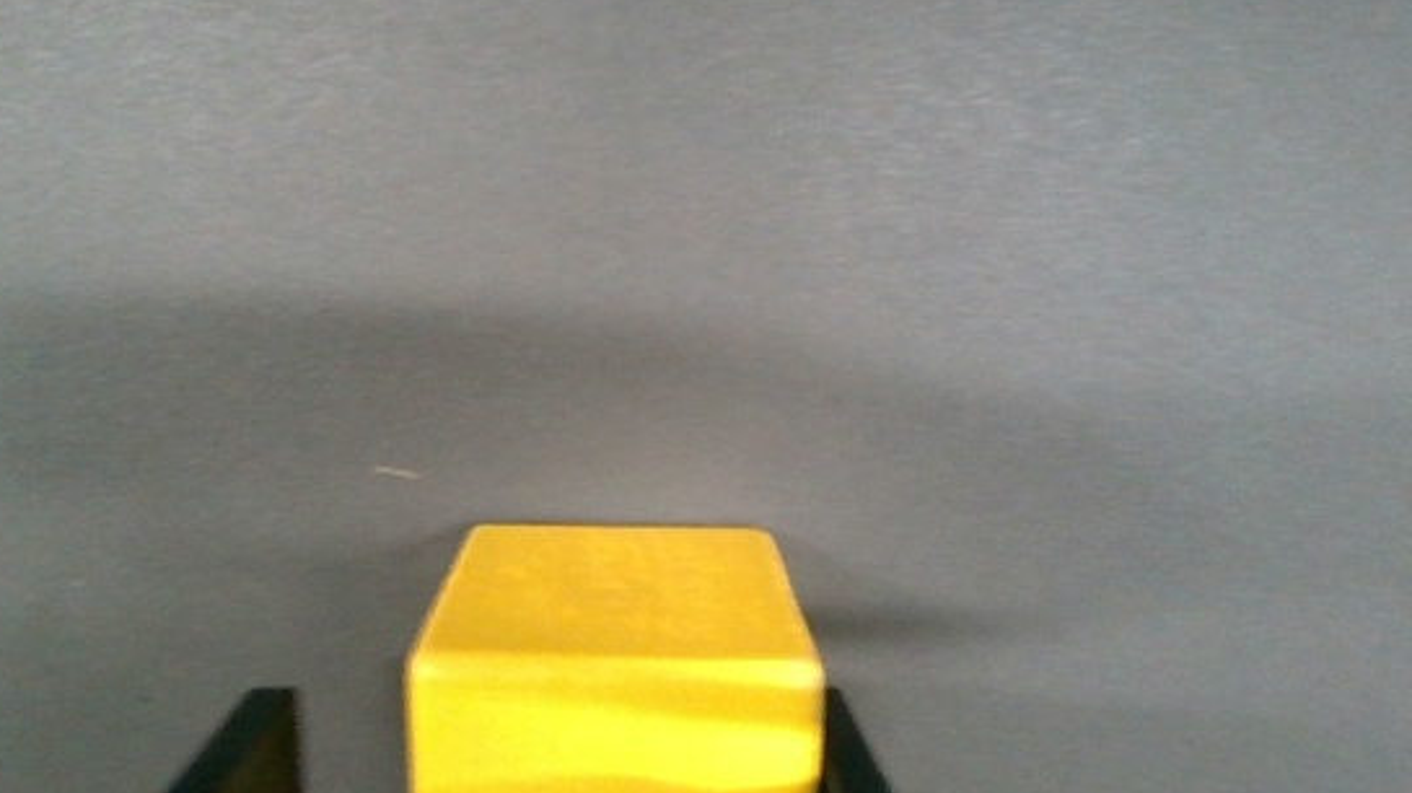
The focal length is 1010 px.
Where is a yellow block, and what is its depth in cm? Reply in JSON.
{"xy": [620, 682], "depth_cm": 11.6}
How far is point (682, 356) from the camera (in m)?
0.160
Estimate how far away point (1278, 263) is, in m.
0.156
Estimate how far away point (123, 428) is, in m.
0.163
